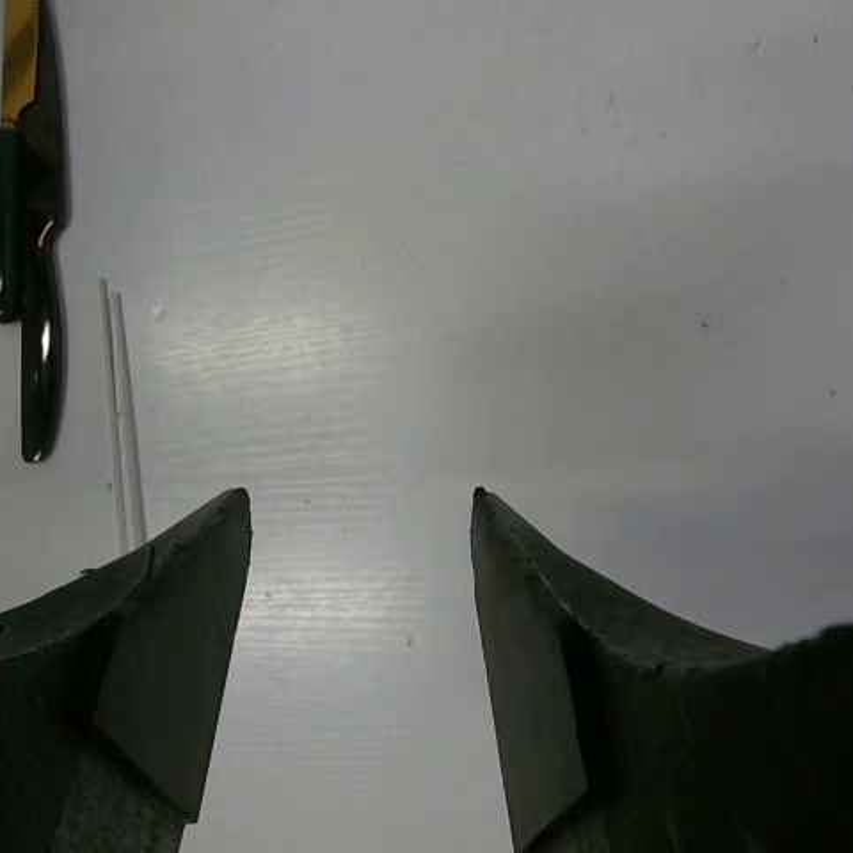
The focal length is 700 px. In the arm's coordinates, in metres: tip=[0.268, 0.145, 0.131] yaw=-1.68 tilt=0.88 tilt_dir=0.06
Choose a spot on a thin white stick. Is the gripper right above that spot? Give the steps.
Thin white stick: pixel (105, 292)
Where the gripper would land: (435, 467)
Error right in the image ≈ -0.140 m
Error up in the image ≈ 0.071 m
Image right, in the arm's axes = (cos(yaw), sin(yaw)) = (cos(-1.68), sin(-1.68)) = (-0.109, -0.994)
Image up, in the arm's axes = (-sin(yaw), cos(yaw)) = (0.994, -0.109)
Move = error right * image right + error up * image up = -0.140 * (-0.109, -0.994) + 0.071 * (0.994, -0.109) = (0.086, 0.131) m
New position = tip + move = (0.268, 0.145) + (0.086, 0.131) = (0.354, 0.276) m
Length of the move = sqrt(0.086^2 + 0.131^2) = 0.157 m
Lined up (within 0.02 m)? 0.157 >= 0.02, so no
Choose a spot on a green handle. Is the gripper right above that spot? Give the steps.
Green handle: pixel (6, 208)
Where the gripper would land: (435, 467)
Error right in the image ≈ -0.180 m
Error up in the image ≈ 0.106 m
Image right, in the arm's axes = (cos(yaw), sin(yaw)) = (cos(-1.68), sin(-1.68)) = (-0.109, -0.994)
Image up, in the arm's axes = (-sin(yaw), cos(yaw)) = (0.994, -0.109)
Move = error right * image right + error up * image up = -0.180 * (-0.109, -0.994) + 0.106 * (0.994, -0.109) = (0.125, 0.167) m
New position = tip + move = (0.268, 0.145) + (0.125, 0.167) = (0.393, 0.312) m
Length of the move = sqrt(0.125^2 + 0.167^2) = 0.209 m
Lined up (within 0.02 m)? 0.209 >= 0.02, so no
